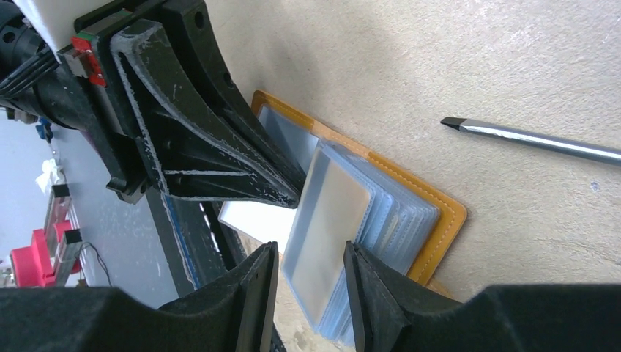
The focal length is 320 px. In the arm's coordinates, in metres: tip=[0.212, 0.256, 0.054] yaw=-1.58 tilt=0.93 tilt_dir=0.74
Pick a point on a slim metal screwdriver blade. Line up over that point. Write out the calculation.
Slim metal screwdriver blade: pixel (587, 150)
Where the gripper would land: (340, 225)
Gap right in the image ≈ 0.093 m
Gap up in the image ≈ 0.044 m
Image right, in the arm's axes = (cos(yaw), sin(yaw)) = (cos(-1.58), sin(-1.58)) = (-0.009, -1.000)
Image up, in the arm's axes = (-sin(yaw), cos(yaw)) = (1.000, -0.009)
Move = gap right × image right + gap up × image up = 0.093 × (-0.009, -1.000) + 0.044 × (1.000, -0.009) = (0.043, -0.093) m
New position = tip + move = (0.212, 0.256) + (0.043, -0.093) = (0.255, 0.163) m
Length of the move = √(0.043² + (-0.093)²) = 0.102 m
Lined up before moving (within 0.02 m)? 0.102 ≥ 0.02, so no
